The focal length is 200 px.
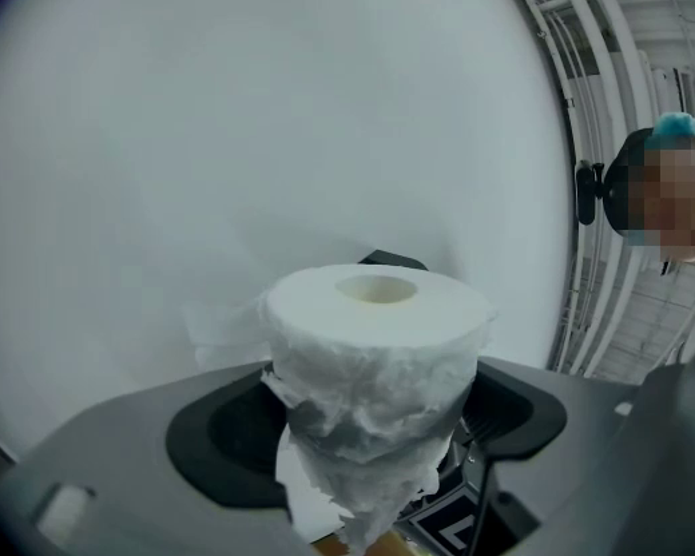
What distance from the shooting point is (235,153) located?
187 millimetres

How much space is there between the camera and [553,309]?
42.57 inches

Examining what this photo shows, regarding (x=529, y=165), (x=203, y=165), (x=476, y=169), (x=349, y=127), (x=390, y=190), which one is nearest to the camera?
(x=203, y=165)

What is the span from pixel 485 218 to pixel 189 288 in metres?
0.555

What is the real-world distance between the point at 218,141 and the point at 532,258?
38.62 inches

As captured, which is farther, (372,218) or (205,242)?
(372,218)

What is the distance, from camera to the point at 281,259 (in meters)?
0.237

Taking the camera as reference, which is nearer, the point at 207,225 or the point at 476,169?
the point at 207,225

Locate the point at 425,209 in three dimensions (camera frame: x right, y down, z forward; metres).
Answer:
(0.129, -0.115, 0.307)

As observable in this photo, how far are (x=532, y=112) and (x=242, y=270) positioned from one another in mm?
1031

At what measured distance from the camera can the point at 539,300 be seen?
30.75 inches

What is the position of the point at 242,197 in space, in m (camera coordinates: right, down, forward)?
(-0.117, -0.086, 0.203)

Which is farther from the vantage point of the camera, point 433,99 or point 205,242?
point 433,99

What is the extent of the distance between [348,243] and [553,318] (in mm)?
1960

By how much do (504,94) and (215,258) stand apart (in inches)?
30.71

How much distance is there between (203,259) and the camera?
0.203m

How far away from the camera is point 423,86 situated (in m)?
0.245

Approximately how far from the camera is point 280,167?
20.9cm

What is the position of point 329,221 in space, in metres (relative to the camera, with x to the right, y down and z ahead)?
(-0.023, -0.071, 0.248)

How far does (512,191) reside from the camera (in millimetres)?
432

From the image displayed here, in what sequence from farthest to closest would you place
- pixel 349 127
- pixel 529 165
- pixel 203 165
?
pixel 529 165 > pixel 349 127 > pixel 203 165

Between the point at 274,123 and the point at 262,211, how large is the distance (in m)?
0.104

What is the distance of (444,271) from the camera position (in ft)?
1.203
